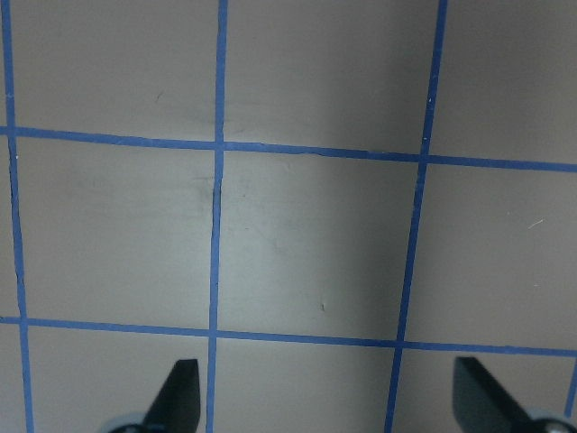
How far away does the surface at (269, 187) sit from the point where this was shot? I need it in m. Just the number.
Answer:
0.497
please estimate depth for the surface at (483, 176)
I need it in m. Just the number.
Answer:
0.497
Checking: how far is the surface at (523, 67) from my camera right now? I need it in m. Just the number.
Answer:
0.472
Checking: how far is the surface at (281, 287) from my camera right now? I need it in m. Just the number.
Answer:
0.523
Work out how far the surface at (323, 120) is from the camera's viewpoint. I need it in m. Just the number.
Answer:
0.483
